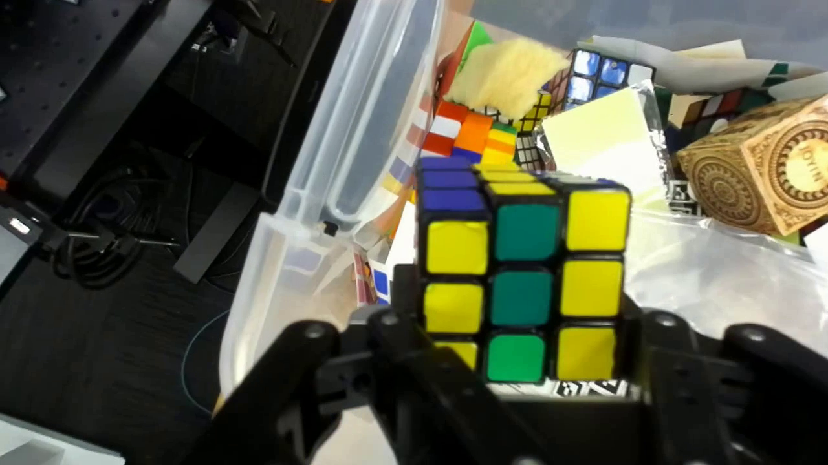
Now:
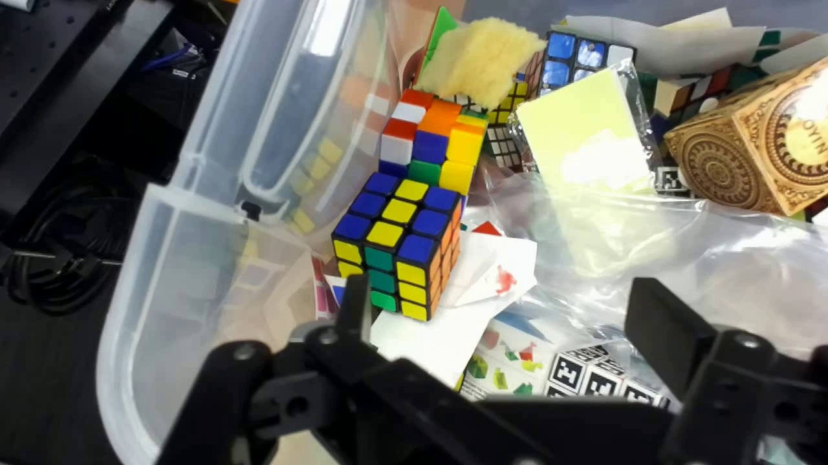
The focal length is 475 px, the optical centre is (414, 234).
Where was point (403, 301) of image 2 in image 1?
hidden
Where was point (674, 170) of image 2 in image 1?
[684, 184]
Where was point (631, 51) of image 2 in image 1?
[650, 70]
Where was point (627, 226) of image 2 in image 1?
[640, 236]
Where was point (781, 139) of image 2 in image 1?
[782, 168]
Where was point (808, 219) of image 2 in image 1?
[801, 239]
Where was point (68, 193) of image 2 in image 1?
[108, 176]
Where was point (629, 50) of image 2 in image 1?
[648, 69]
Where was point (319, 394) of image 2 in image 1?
on the gripper
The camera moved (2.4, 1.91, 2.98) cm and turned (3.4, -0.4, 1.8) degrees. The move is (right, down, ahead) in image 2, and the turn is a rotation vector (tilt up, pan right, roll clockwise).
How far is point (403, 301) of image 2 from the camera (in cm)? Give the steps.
Same point in image 1: hidden, so can't triangulate
Estimated depth ≈ 27.3 cm
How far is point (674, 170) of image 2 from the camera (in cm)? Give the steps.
Same point in image 1: (684, 184)
Lens distortion: small
Without the rotation = (684, 184) rotated by (-3.4, 0.4, -1.8) degrees = (686, 204)
Disparity in y = 204 - 170 = 34 px
Pixels from centre = 204 - 234 = -30 px
Depth = (focal length · move down - pixels from centre · move ahead) / disparity = (475 · 1.91 - (-30) · 2.98) / 34 = (907.25 - (-89.4)) / 34 = 996.65 / 34 = 29.3 cm
